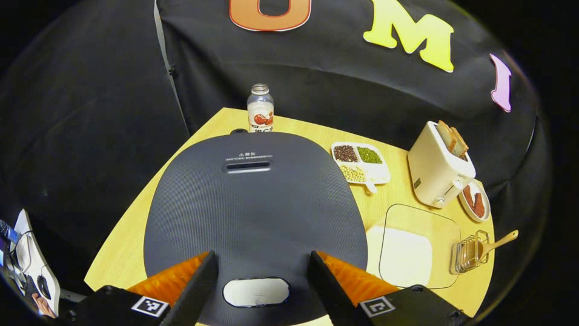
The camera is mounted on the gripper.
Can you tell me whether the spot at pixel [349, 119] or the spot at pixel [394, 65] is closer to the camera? spot at pixel [394, 65]
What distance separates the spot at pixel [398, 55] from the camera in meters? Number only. 0.436
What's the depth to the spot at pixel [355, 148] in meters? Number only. 0.490
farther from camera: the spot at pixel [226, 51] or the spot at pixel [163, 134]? spot at pixel [163, 134]
